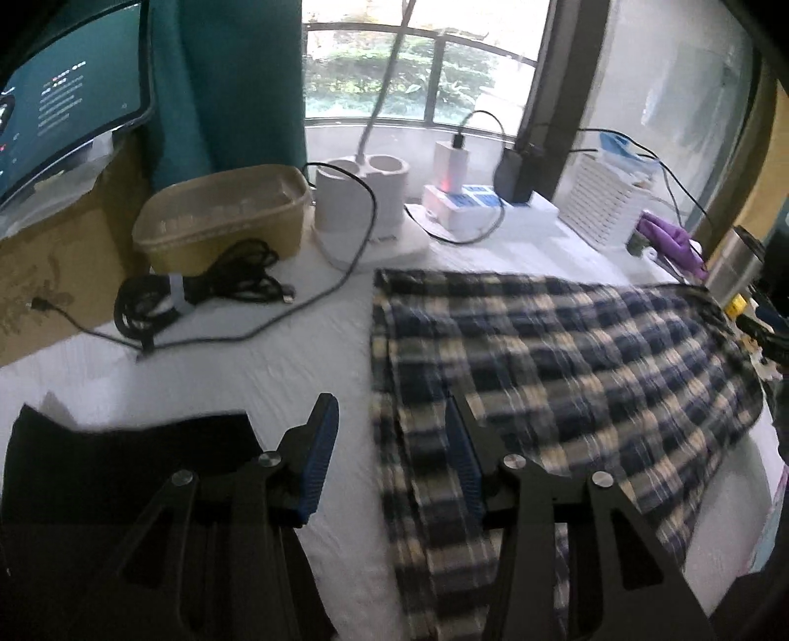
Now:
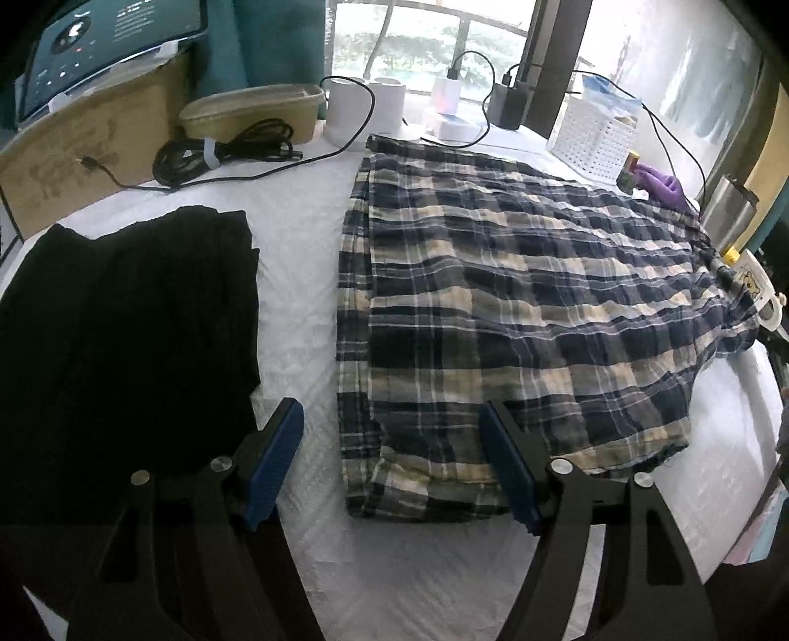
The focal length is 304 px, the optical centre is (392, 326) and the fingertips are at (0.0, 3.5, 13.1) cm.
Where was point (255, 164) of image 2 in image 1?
[239, 312]
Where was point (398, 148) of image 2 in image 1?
[415, 285]
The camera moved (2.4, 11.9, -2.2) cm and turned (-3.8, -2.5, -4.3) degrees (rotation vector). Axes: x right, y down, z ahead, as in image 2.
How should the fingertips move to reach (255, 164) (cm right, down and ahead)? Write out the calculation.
Same point in image 1: (239, 312)
Lens distortion: too large to triangulate
Depth by eye ≈ 23.9 cm
Right of the camera ≈ -13.1 cm
Down from the camera ≈ -15.5 cm
Offset = (right, down, depth) - fingertips = (-13.1, -15.5, 23.9) - (0.0, 3.5, 13.1) = (-13.1, -19.0, 10.8) cm
Between the fingers? no
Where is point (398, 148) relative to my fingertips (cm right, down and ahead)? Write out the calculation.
Same point in image 1: (415, 285)
Lens distortion: too large to triangulate
Depth by eye ≈ 24.3 cm
Right of the camera ≈ 0.6 cm
Down from the camera ≈ -16.3 cm
Offset = (right, down, depth) - fingertips = (0.6, -16.3, 24.3) - (0.0, 3.5, 13.1) = (0.6, -19.8, 11.2) cm
Between the fingers? no
